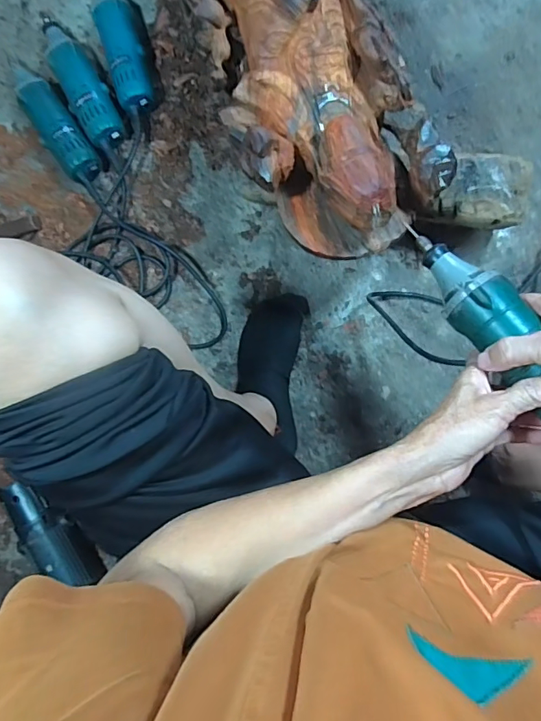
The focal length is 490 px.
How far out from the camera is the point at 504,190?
1.736 ft

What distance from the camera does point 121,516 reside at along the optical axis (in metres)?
0.377

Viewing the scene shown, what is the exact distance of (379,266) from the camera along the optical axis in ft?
2.166

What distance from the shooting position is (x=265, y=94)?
0.471 metres

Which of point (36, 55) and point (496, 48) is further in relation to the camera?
point (36, 55)

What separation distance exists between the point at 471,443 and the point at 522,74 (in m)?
0.547

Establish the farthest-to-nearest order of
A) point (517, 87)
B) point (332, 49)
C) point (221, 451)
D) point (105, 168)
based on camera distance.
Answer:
1. point (105, 168)
2. point (517, 87)
3. point (332, 49)
4. point (221, 451)

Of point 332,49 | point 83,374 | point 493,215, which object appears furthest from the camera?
point 493,215

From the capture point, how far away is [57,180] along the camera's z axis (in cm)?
73.1

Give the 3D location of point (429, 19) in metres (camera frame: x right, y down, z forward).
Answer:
(0.215, -0.462, 0.644)

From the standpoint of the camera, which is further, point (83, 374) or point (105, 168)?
point (105, 168)

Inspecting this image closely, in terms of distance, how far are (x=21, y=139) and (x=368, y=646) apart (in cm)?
80.6

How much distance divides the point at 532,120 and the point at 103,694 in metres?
0.738

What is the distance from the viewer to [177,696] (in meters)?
0.208

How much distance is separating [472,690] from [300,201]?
43.4 cm

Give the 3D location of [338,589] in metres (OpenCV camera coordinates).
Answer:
(0.041, 0.136, 0.292)

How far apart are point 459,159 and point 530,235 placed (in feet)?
0.571

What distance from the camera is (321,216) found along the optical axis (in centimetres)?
50.5

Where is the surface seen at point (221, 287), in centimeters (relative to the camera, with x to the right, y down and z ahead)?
(-6.9, -10.5, 69.5)

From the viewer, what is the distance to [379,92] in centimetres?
47.4

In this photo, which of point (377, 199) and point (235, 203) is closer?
point (377, 199)

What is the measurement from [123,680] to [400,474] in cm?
21.5

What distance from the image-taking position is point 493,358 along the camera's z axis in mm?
373
